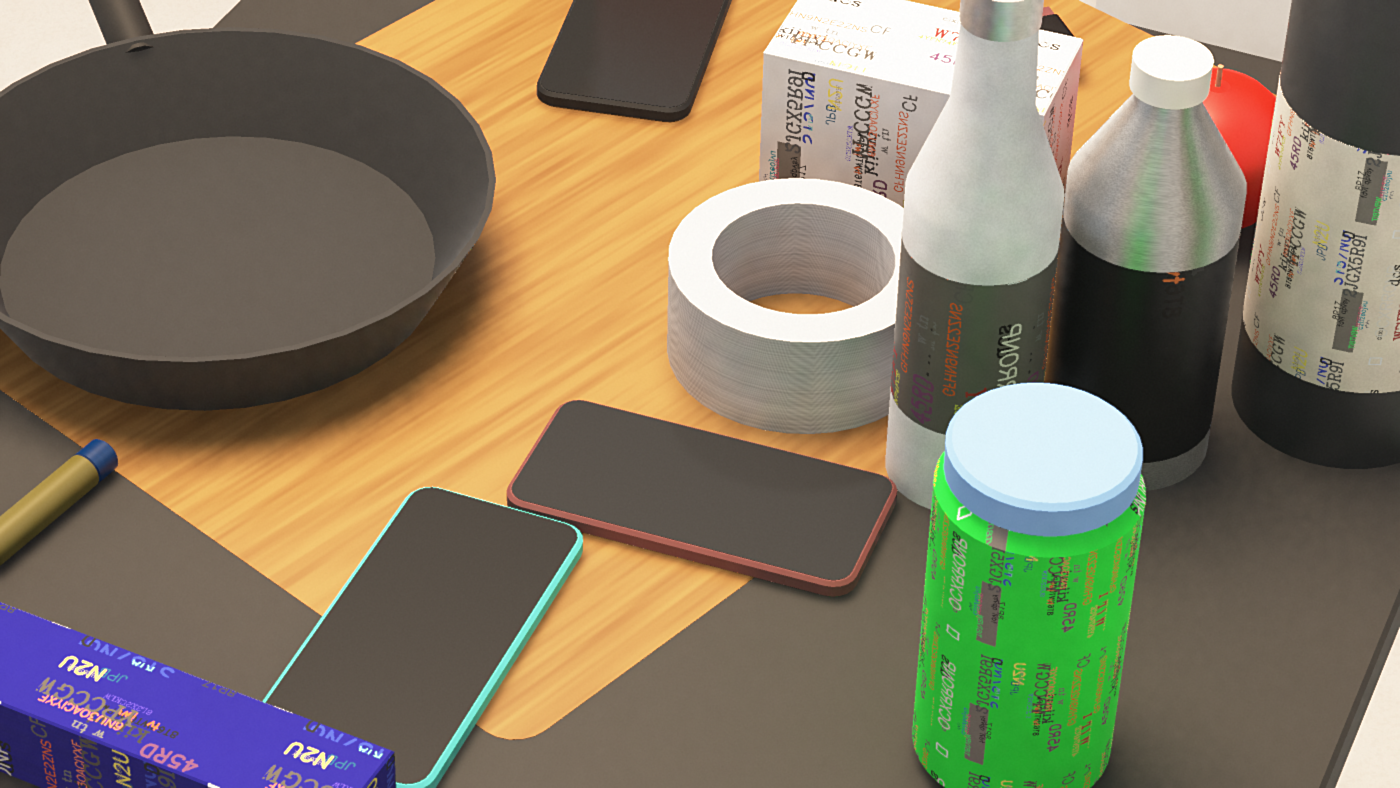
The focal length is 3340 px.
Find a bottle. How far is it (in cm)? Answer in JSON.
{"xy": [1151, 259], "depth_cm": 126.6}
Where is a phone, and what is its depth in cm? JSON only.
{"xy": [705, 497], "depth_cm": 131.9}
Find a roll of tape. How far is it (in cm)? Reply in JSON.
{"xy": [780, 349], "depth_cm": 133.6}
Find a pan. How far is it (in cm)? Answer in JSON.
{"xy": [228, 211], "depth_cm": 146.6}
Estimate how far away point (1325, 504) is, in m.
1.336
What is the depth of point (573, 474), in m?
1.328
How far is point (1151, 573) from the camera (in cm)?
130.2
